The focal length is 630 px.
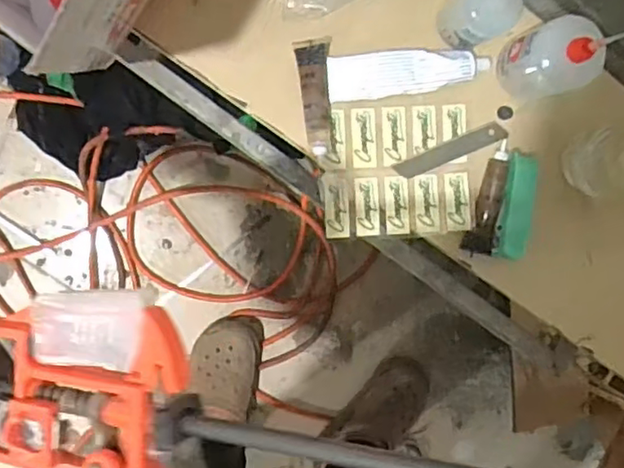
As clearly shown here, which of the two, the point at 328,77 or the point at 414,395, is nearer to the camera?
the point at 328,77

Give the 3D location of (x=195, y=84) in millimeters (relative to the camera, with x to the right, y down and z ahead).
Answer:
(-103, -133, 562)

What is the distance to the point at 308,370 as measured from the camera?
3.563 feet

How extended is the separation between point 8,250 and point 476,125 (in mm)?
796

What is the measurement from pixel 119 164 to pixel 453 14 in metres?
0.657

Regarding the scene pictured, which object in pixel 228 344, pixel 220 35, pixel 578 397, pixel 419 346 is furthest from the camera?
pixel 419 346

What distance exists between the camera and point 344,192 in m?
0.541

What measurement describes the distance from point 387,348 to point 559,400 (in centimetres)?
33.0

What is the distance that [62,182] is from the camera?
1.012m

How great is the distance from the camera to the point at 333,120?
1.760 feet

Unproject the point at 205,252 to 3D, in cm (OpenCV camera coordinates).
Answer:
(-17.5, 3.0, 104.6)

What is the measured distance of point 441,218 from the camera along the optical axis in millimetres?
549

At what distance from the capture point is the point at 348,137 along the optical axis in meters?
0.540

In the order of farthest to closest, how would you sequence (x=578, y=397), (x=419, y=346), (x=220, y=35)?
(x=419, y=346) > (x=578, y=397) > (x=220, y=35)

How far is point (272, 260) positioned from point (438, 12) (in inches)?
23.63

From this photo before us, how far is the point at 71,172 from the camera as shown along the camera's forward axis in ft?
3.329

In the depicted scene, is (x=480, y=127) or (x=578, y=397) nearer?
(x=480, y=127)

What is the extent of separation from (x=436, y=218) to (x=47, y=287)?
732 mm

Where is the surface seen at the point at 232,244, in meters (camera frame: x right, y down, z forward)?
(-0.132, 0.017, 1.048)

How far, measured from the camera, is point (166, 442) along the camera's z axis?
9.35 inches

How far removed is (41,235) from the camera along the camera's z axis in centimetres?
101.7

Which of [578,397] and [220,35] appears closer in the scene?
[220,35]

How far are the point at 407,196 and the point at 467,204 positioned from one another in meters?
0.053
